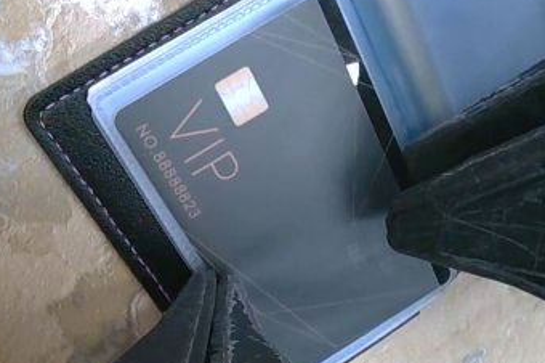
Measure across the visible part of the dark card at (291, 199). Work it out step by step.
Physical span ≈ 5.5 cm
Opposite edges: (202, 253), (391, 141)
Span in pixels = √((391 − 202)² + (253 − 141)²) = 220 px
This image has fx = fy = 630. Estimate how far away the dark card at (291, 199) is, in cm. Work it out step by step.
Distance from the camera = focal length × physical span / span in pixels = 630 × 5.5 / 220 = 15.8 cm
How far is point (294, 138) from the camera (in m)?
0.148
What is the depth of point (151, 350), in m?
0.098
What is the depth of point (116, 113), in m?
0.134
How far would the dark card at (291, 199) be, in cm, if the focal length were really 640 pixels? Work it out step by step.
Distance from the camera = focal length × physical span / span in pixels = 640 × 5.5 / 220 = 16.0 cm
